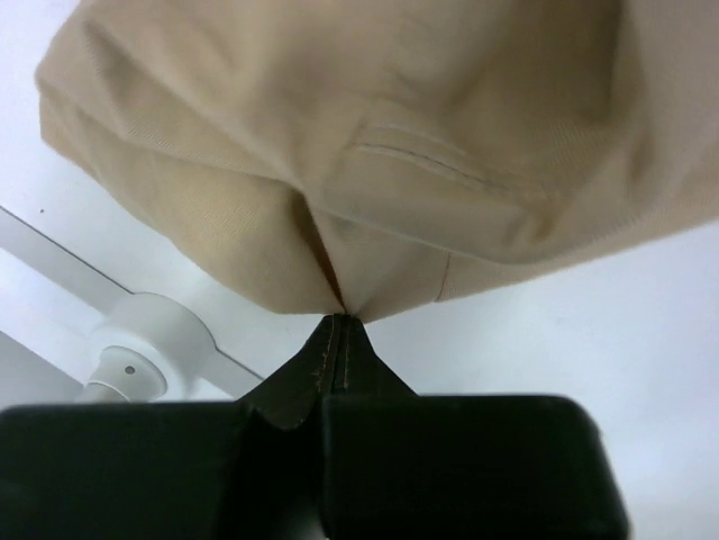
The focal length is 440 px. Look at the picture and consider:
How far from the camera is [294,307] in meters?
0.16

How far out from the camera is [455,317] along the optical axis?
178 millimetres

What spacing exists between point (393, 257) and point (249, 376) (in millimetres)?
129

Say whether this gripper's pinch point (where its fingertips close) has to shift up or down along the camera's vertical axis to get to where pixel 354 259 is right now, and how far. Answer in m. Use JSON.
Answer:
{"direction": "up", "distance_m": 0.022}

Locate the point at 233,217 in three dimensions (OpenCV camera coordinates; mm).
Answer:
(-45, -18, 151)

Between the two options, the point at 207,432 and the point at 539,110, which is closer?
the point at 207,432

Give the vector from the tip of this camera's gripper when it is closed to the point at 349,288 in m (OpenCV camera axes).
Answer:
(0.002, -0.012, 0.000)

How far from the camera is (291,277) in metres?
0.15

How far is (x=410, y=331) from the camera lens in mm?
190

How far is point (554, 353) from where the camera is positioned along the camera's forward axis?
0.17m

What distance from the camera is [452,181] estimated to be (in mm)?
135

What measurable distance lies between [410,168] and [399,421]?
0.370 feet

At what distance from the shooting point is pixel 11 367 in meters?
0.34

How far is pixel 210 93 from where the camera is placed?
0.14 meters

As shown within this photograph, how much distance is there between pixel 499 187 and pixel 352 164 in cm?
4.6

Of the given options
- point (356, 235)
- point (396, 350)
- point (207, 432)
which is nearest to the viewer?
point (207, 432)

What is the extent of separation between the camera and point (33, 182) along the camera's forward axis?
0.20 m

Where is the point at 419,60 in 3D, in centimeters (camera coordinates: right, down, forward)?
(1.6, -6.0, 12.5)

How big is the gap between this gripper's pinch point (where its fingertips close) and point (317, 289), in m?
0.02

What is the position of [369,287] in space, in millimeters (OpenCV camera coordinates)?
(2, 6, 150)

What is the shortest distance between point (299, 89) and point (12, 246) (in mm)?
171

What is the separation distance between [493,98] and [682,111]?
0.153ft

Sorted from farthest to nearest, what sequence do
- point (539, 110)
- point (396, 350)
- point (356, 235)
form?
point (396, 350) → point (356, 235) → point (539, 110)

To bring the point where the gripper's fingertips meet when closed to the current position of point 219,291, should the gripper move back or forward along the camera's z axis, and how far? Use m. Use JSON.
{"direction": "forward", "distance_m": 0.059}

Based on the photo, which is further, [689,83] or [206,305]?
[206,305]

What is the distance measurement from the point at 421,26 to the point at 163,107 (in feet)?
0.28

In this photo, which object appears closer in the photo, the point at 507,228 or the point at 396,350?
the point at 507,228
